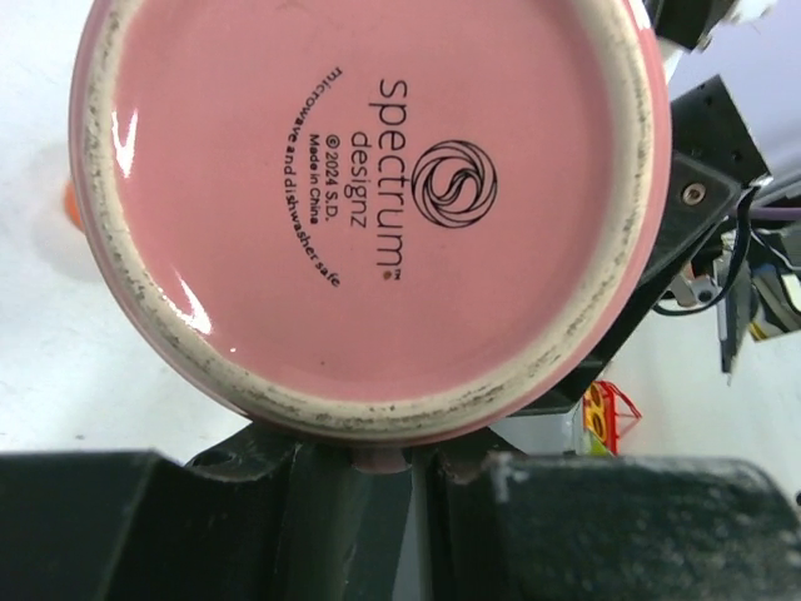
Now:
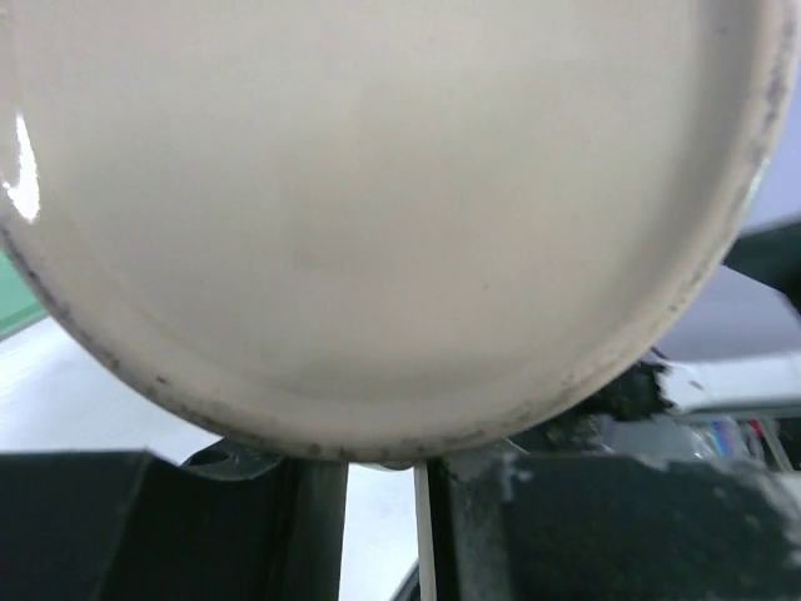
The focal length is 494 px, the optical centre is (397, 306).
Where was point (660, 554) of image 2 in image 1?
on the gripper
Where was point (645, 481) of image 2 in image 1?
on the gripper
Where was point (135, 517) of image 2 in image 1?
on the gripper
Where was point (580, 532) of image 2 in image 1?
on the gripper
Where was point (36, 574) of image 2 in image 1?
on the gripper
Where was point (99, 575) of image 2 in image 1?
on the gripper
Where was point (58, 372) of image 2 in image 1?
out of view
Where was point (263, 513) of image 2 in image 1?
on the gripper
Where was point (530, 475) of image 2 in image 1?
on the gripper
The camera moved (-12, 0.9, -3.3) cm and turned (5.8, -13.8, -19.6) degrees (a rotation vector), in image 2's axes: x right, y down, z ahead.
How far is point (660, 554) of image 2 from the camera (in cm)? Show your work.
Same point in image 1: it moves with the camera, so can't triangulate
Depth by eye ≈ 3.0 cm
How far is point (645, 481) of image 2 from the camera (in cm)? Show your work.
Same point in image 1: it moves with the camera, so can't triangulate
Depth by eye ≈ 3.3 cm
